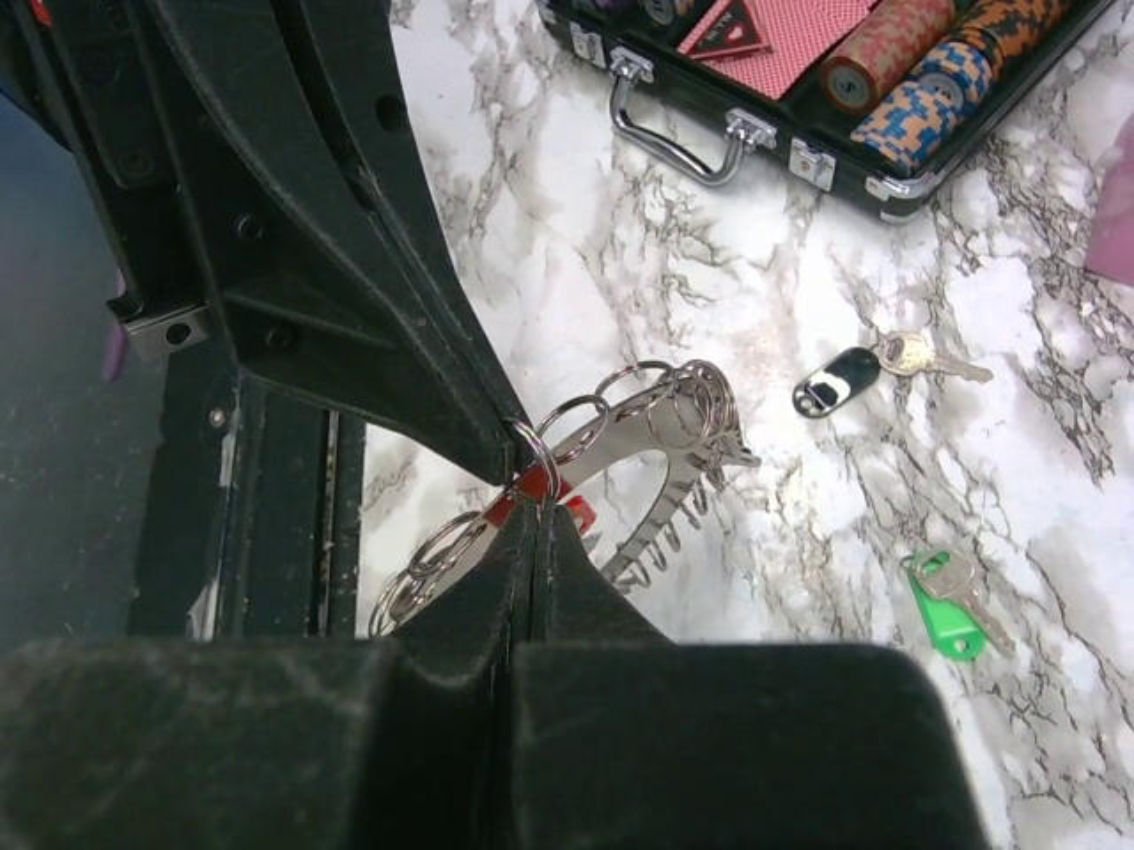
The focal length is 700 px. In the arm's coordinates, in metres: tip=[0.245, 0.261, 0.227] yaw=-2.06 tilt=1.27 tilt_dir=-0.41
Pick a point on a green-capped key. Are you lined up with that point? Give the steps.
Green-capped key: at (954, 633)
Where the gripper would land if lowered straight down: (659, 630)
Error right in the image ≈ 0.131 m
Error up in the image ≈ -0.006 m
Image right, in the arm's axes = (cos(yaw), sin(yaw)) = (cos(-2.06), sin(-2.06)) = (-0.470, -0.883)
Image up, in the arm's axes = (-sin(yaw), cos(yaw)) = (0.883, -0.470)
Move = error right × image right + error up × image up = 0.131 × (-0.470, -0.883) + (-0.006) × (0.883, -0.470) = (-0.067, -0.113) m
Target = tip + move = (0.245, 0.261) + (-0.067, -0.113) = (0.178, 0.148) m
Length of the move = √((-0.067)² + (-0.113)²) = 0.131 m
Lined up (within 0.02 m)? 0.131 ≥ 0.02, so no
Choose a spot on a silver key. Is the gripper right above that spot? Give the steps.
Silver key: at (904, 353)
Where the gripper would land if lowered straight down: (659, 630)
Error right in the image ≈ 0.135 m
Error up in the image ≈ 0.134 m
Image right, in the arm's axes = (cos(yaw), sin(yaw)) = (cos(-2.06), sin(-2.06)) = (-0.470, -0.883)
Image up, in the arm's axes = (-sin(yaw), cos(yaw)) = (0.883, -0.470)
Move = error right × image right + error up × image up = 0.135 × (-0.470, -0.883) + 0.134 × (0.883, -0.470) = (0.055, -0.182) m
Target = tip + move = (0.245, 0.261) + (0.055, -0.182) = (0.300, 0.079) m
Length of the move = √(0.055² + (-0.182)²) = 0.190 m
Lined up (within 0.02 m)? 0.190 ≥ 0.02, so no
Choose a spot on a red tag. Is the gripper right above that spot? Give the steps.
Red tag: at (734, 34)
Where the gripper would land if lowered straight down: (659, 630)
Error right in the image ≈ 0.070 m
Error up in the image ≈ 0.353 m
Image right, in the arm's axes = (cos(yaw), sin(yaw)) = (cos(-2.06), sin(-2.06)) = (-0.470, -0.883)
Image up, in the arm's axes = (-sin(yaw), cos(yaw)) = (0.883, -0.470)
Move = error right × image right + error up × image up = 0.070 × (-0.470, -0.883) + 0.353 × (0.883, -0.470) = (0.279, -0.228) m
Target = tip + move = (0.245, 0.261) + (0.279, -0.228) = (0.524, 0.033) m
Length of the move = √(0.279² + (-0.228)²) = 0.360 m
Lined up (within 0.02 m)? 0.360 ≥ 0.02, so no
